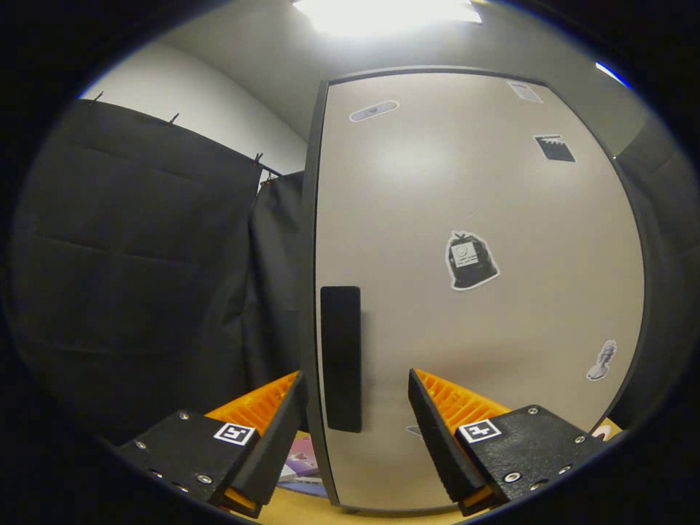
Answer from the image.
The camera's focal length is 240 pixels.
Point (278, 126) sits 195.8 cm from the camera.
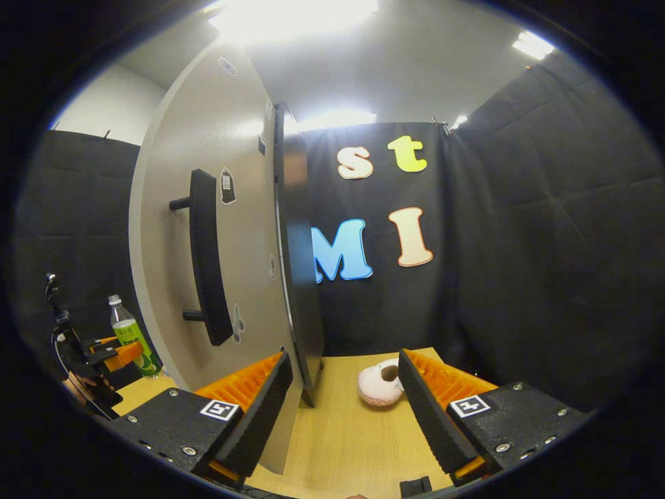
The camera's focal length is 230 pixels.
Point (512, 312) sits 53.3 cm from the camera.
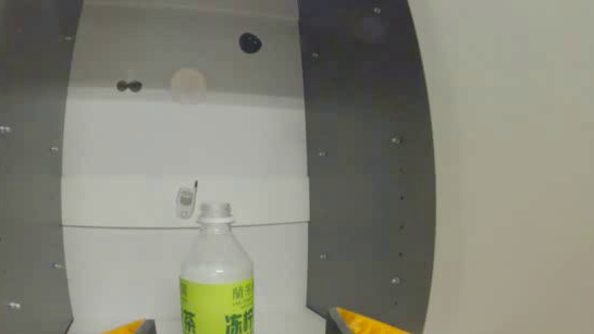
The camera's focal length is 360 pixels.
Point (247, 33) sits 53.2 cm from the camera.
